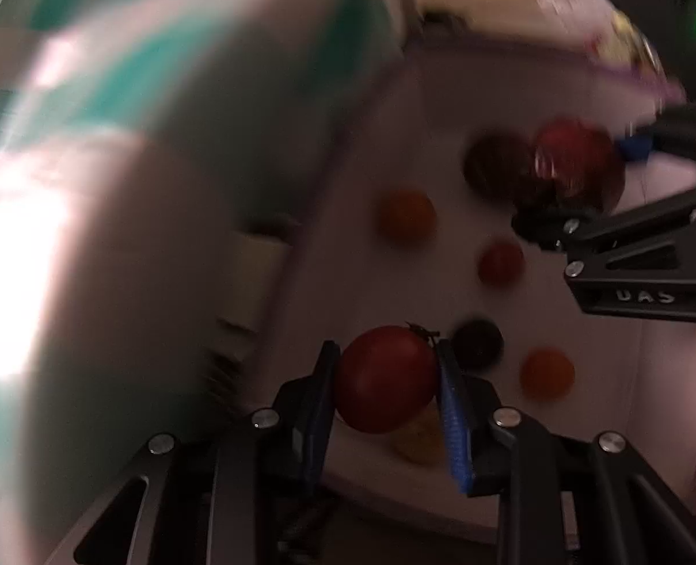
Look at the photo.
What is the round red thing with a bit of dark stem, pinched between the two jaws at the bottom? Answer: It looks like a red tomato.
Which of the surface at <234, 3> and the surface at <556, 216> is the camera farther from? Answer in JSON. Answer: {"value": "surface at <556, 216>"}
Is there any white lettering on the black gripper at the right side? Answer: Yes, there is.
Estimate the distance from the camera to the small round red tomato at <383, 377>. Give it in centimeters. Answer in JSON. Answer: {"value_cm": 9.7}
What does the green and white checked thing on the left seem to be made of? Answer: It seems to be made of fabric.
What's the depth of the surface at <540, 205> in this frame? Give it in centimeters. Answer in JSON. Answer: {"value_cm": 13.5}
